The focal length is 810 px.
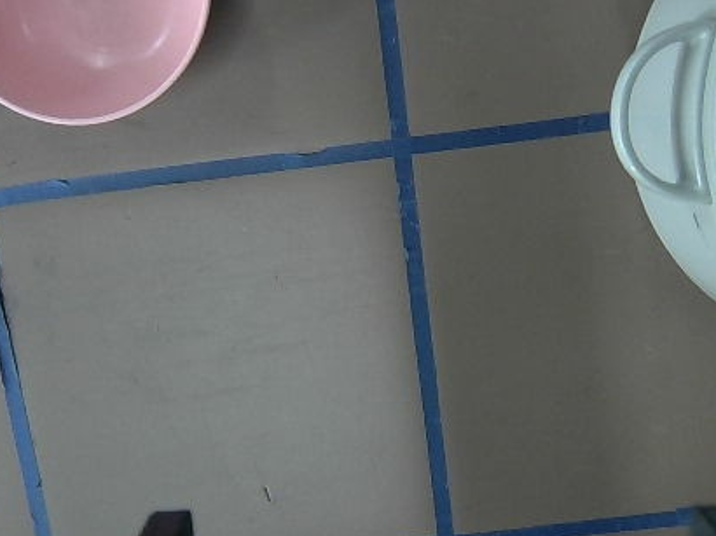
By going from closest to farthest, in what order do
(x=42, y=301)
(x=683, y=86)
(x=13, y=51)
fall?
(x=683, y=86) → (x=13, y=51) → (x=42, y=301)

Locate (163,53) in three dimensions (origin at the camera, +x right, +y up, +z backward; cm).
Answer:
(-10.1, 11.1, -41.6)

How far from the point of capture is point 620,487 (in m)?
0.478

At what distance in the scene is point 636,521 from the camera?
0.482 m

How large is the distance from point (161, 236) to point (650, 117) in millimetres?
265

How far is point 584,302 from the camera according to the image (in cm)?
45.5

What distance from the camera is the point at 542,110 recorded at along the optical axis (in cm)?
43.4

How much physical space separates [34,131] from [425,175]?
216 mm

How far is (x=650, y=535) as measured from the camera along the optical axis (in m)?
0.484

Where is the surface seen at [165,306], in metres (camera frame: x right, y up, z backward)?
(-0.110, -0.022, -0.463)

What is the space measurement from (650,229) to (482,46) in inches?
5.43

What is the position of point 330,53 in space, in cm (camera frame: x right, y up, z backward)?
(-1.5, 11.6, -43.2)

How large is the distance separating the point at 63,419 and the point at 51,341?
0.157ft

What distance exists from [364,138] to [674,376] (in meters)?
0.224

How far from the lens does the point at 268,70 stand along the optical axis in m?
0.435

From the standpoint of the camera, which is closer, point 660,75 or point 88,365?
point 660,75

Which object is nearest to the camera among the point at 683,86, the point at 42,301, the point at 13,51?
the point at 683,86

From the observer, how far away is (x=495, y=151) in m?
0.439

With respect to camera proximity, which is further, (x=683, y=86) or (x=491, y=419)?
(x=491, y=419)

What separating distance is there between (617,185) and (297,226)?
17.8 centimetres

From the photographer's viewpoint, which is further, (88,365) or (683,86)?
(88,365)

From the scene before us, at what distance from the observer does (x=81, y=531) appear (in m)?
0.494

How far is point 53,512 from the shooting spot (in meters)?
0.492
